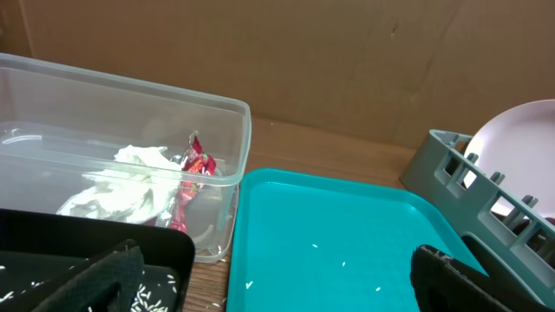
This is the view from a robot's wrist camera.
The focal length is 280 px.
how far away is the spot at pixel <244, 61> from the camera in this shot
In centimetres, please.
56 centimetres
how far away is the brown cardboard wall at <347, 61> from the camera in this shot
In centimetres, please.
56 centimetres
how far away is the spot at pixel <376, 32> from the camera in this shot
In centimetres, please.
53 centimetres
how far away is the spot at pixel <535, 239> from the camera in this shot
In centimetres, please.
31 centimetres
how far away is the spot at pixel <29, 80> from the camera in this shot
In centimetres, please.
35 centimetres
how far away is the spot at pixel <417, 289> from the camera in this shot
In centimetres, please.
9 centimetres
